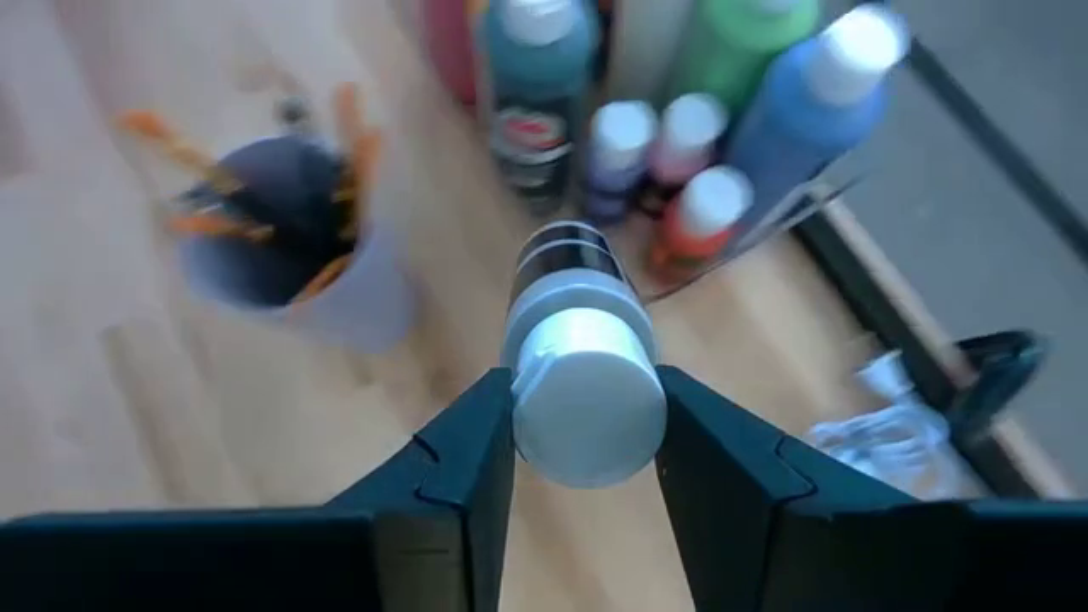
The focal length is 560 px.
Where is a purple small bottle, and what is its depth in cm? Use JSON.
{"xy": [624, 119], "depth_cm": 26.2}
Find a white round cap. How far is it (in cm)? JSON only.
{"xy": [549, 26], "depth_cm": 21.9}
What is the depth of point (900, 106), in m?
1.385
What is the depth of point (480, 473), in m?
0.068
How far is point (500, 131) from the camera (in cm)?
27.8
